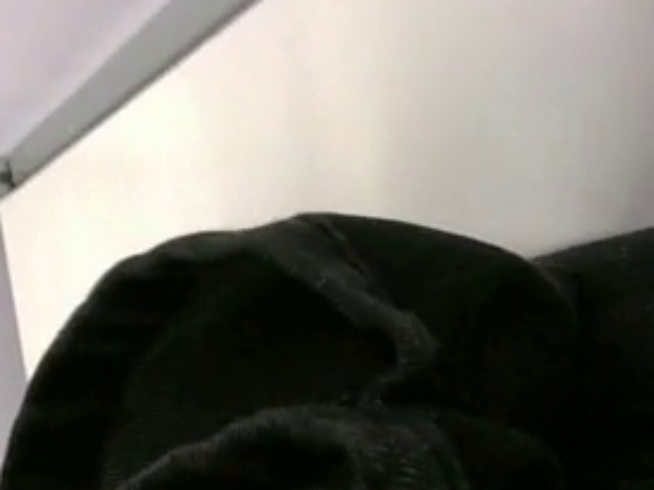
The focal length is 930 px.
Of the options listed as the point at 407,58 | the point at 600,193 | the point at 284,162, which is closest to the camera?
the point at 600,193

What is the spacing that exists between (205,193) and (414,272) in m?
0.205

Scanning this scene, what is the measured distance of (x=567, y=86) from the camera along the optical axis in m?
0.194

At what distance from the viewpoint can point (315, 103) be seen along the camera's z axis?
0.898ft

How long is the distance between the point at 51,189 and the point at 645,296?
16.07 inches

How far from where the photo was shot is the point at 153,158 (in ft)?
1.249

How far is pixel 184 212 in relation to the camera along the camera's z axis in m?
0.360

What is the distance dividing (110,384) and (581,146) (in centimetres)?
10.3

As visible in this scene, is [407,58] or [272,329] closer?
[272,329]

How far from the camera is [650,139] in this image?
178mm

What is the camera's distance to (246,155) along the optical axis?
1.028 feet

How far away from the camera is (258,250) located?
0.470 feet

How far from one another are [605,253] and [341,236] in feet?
0.189

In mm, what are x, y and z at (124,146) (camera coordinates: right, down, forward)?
(-89, -43, 409)

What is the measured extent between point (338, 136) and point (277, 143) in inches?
1.42

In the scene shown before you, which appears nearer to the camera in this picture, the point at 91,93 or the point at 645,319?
the point at 645,319

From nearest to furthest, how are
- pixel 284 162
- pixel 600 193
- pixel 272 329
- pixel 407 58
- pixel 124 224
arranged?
1. pixel 272 329
2. pixel 600 193
3. pixel 407 58
4. pixel 284 162
5. pixel 124 224

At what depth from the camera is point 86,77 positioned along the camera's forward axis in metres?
0.486

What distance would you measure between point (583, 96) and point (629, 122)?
0.012 metres

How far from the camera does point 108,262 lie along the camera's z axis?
1.461 ft

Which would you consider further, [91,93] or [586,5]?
[91,93]

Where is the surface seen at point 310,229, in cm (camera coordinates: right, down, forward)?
(-0.3, -0.2, 14.6)

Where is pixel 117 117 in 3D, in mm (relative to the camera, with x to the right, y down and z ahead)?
(-92, -55, 411)
